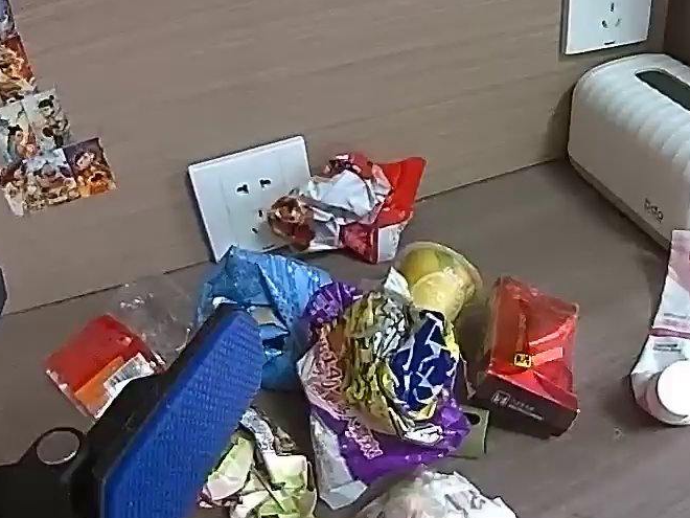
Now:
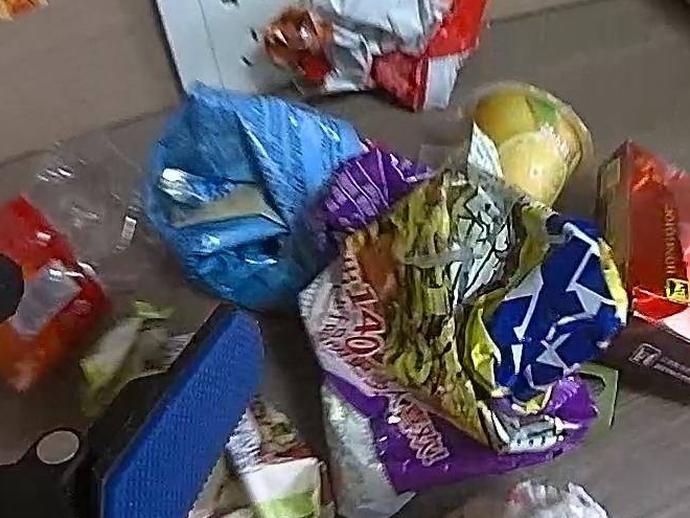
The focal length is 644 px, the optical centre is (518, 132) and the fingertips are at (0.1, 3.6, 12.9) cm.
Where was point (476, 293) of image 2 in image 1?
[388, 353]
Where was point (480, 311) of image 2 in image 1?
[387, 359]
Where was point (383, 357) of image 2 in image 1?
[340, 389]
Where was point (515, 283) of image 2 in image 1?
[405, 345]
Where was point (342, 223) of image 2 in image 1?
[319, 322]
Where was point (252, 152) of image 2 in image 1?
[267, 287]
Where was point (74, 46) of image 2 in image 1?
[137, 217]
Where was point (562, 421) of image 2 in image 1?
[443, 428]
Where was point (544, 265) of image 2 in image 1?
[416, 333]
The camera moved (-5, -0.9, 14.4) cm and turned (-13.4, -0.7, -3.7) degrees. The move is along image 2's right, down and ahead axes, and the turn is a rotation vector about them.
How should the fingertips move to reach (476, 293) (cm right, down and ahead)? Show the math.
In image 1: (388, 353)
Lens distortion: too large to triangulate
Depth: about 15.0 cm
Right of the camera = (x - centre x) * depth / focal length = (476 - 518) * 15.0 / 644 = -1.0 cm
Down from the camera = (y - centre y) * depth / focal length = (293 - 132) * 15.0 / 644 = 3.8 cm
Offset = (right, down, depth) - fingertips = (-1.0, 3.8, 15.0) - (0.1, 3.6, 12.9) = (-1.1, 0.2, 2.1) cm
Between the fingers? no
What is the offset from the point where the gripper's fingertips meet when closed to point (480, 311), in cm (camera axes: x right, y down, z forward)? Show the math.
In image 1: (387, 359)
Lens distortion: too large to triangulate
Depth: about 14.4 cm
Right of the camera = (x - centre x) * depth / focal length = (480 - 518) * 14.4 / 644 = -0.8 cm
Down from the camera = (y - centre y) * depth / focal length = (311 - 132) * 14.4 / 644 = 4.0 cm
Offset = (right, down, depth) - fingertips = (-0.8, 4.0, 14.4) - (0.1, 3.6, 12.9) = (-0.9, 0.4, 1.5) cm
Between the fingers? maybe
